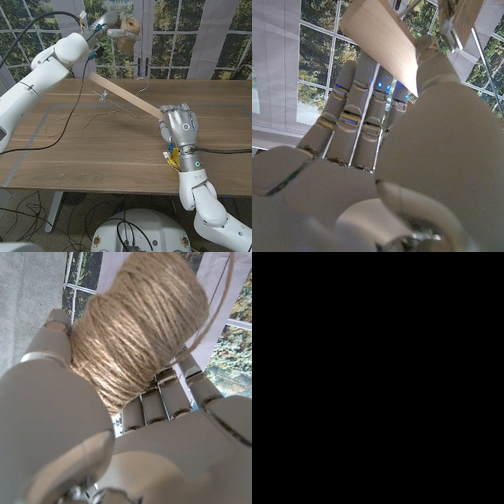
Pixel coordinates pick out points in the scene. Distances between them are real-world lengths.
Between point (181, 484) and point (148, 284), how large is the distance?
0.086m

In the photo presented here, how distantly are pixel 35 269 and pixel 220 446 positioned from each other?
94.2 cm

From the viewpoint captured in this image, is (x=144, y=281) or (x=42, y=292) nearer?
(x=144, y=281)

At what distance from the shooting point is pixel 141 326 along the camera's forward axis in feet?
0.285

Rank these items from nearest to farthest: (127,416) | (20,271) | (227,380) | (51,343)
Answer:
(51,343), (127,416), (227,380), (20,271)

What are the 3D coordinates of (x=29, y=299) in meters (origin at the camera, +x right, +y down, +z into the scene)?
(-0.460, -0.340, 0.759)

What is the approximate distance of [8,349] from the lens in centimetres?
77.7

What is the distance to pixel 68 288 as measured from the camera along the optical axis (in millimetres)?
727

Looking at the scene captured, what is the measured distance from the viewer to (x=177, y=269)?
8.3 cm

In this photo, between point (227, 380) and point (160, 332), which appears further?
point (227, 380)

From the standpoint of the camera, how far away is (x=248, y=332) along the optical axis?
30.0 cm

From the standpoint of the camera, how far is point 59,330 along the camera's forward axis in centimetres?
9.5

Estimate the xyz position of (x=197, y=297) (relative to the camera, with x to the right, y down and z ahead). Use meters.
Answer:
(0.040, -0.042, 0.088)

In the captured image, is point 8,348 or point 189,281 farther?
point 8,348

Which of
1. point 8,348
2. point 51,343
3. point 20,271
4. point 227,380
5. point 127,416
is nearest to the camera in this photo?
point 51,343

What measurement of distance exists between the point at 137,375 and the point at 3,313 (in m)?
0.868

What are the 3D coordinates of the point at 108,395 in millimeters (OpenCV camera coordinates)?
(-11, 10, 98)

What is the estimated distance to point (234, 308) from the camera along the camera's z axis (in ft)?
1.027

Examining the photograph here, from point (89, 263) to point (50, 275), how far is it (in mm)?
269

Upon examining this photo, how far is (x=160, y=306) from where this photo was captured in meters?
0.085

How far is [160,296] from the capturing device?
0.277 ft

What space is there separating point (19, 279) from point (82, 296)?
297mm

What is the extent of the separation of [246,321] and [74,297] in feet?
2.163
